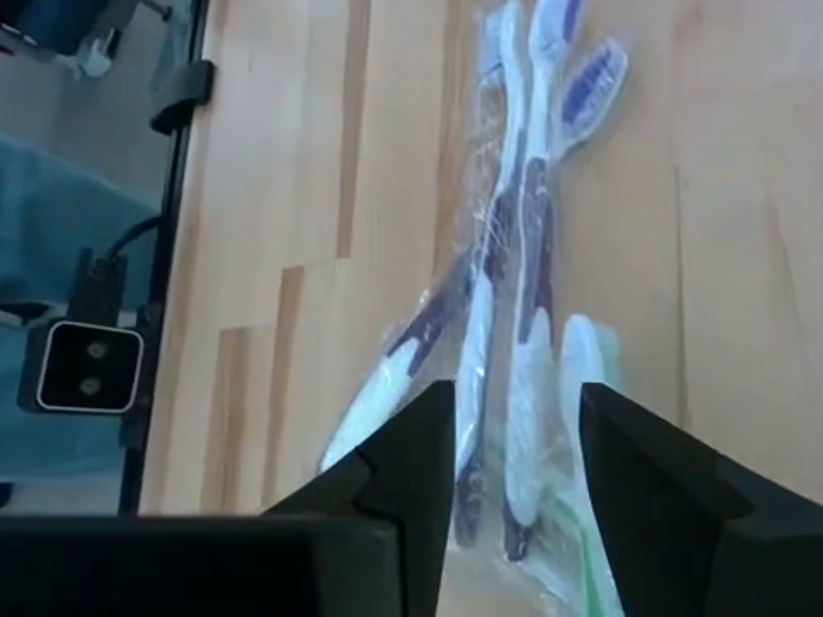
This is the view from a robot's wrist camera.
From the fingertips, the distance to the toothbrush at column 489, row 264 comes to 2.9 inches.
